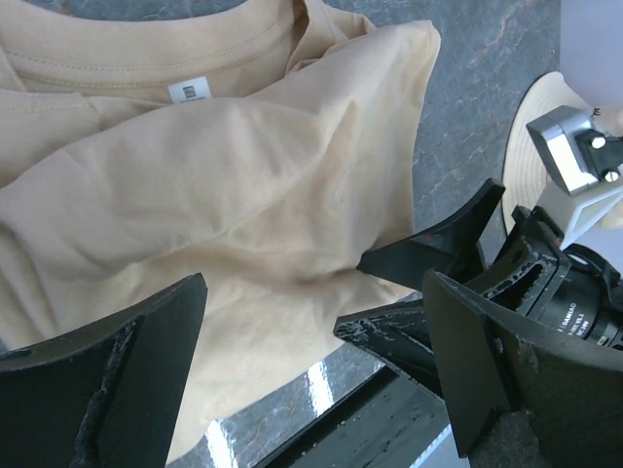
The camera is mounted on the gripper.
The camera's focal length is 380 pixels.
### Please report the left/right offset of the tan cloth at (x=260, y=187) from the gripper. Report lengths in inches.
Best guess: 0.9 inches left.

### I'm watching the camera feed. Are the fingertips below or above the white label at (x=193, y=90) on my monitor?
In the photo, the fingertips are below the white label at (x=193, y=90).

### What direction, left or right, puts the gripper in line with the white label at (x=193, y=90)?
For the white label at (x=193, y=90), it's left.

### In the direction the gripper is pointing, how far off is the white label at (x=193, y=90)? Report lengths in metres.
Roughly 0.121 metres.

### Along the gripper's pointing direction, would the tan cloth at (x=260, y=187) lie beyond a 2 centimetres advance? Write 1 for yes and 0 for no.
1

